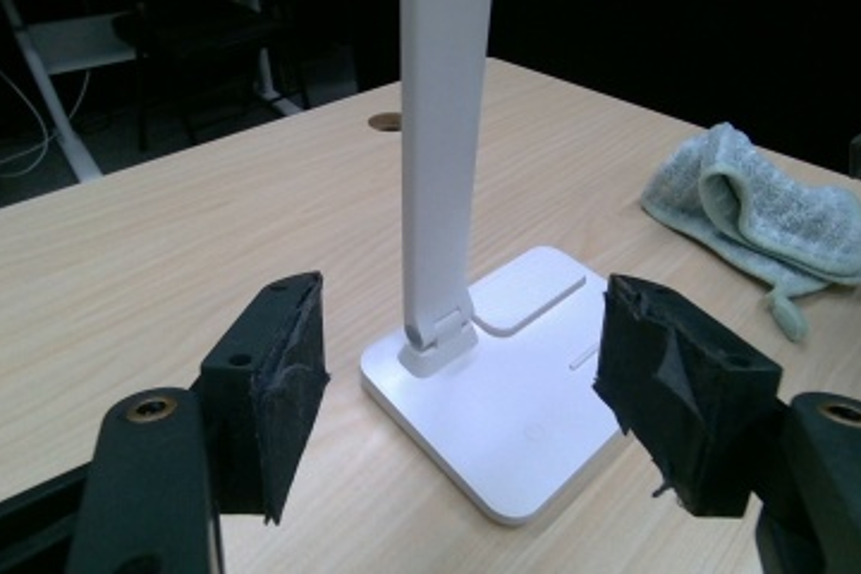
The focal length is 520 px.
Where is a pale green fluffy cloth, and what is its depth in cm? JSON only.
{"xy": [788, 230], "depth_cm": 37.1}
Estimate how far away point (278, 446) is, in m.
0.08
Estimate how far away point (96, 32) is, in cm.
165.3
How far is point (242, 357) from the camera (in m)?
0.07
